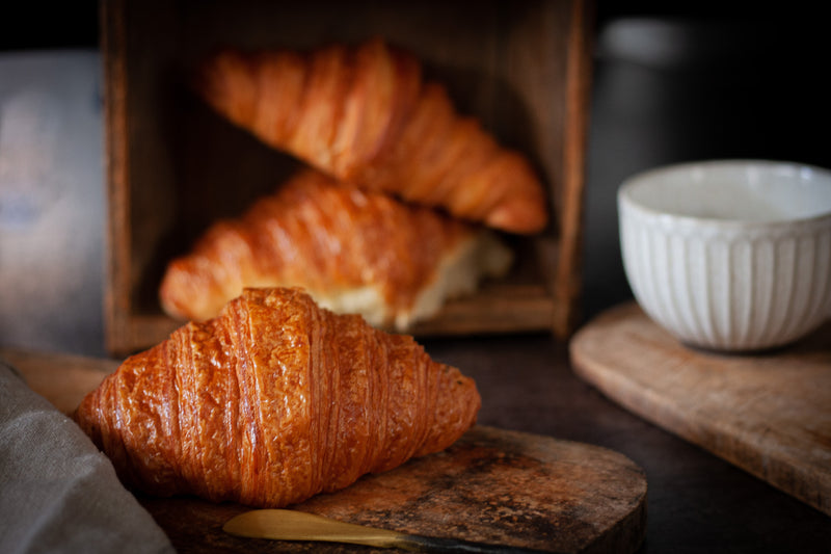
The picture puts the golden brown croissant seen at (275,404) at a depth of 0.454m.
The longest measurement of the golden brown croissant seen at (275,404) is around 0.145m.
